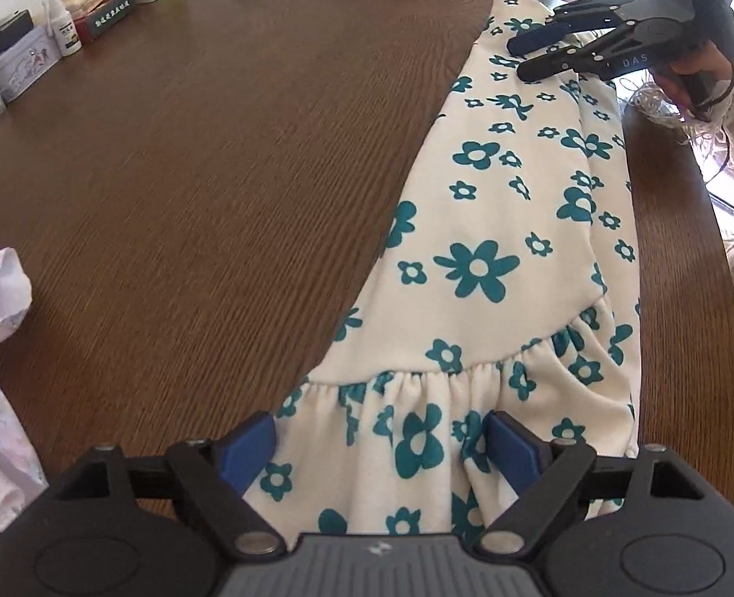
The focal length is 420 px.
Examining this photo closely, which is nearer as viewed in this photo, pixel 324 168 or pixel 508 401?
pixel 508 401

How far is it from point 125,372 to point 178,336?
0.032 metres

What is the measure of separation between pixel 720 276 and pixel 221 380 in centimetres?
31.0

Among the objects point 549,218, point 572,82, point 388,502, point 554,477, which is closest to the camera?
point 554,477

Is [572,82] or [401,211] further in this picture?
[572,82]

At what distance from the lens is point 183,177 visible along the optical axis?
9.02 inches

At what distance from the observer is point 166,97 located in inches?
10.94

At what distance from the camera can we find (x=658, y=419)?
0.529ft

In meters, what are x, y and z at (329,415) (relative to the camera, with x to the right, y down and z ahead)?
(-0.014, 0.043, 0.149)

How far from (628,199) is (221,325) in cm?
24.2

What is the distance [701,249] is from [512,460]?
0.231 meters

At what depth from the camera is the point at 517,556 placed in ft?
0.170

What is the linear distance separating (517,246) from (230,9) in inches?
16.87

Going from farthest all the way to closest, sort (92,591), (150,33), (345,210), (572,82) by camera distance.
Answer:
(150,33) → (572,82) → (345,210) → (92,591)

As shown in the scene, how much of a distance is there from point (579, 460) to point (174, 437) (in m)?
0.151

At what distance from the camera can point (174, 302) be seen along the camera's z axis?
0.613ft

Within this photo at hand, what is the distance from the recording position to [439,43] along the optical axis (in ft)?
1.054

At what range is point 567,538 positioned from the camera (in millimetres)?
52

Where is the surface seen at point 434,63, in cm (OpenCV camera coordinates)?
(5.3, -19.3, 30.0)

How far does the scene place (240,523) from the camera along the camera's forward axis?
63 millimetres

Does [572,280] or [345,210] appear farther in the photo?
[345,210]

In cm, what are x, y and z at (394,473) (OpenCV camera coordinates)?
(0.9, 5.9, 13.2)

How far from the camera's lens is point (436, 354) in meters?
0.153
